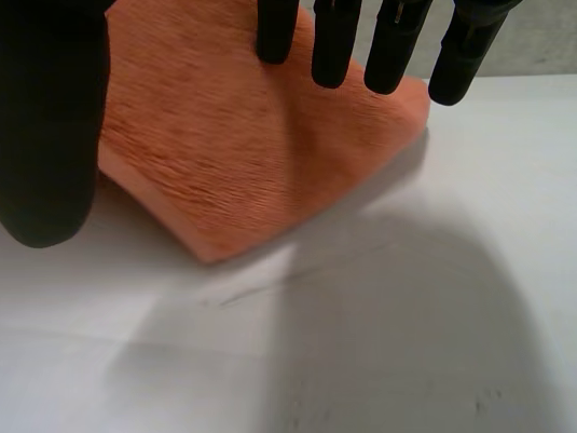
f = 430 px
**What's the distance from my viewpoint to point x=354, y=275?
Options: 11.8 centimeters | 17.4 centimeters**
17.4 centimeters

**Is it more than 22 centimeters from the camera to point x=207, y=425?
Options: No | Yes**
No

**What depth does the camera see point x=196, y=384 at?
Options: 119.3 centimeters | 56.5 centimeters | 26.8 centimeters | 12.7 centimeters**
12.7 centimeters

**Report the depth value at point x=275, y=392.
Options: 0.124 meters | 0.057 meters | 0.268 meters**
0.124 meters

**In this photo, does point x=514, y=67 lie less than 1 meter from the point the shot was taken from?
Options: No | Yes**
Yes

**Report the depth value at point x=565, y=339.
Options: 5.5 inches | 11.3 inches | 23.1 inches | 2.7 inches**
5.5 inches

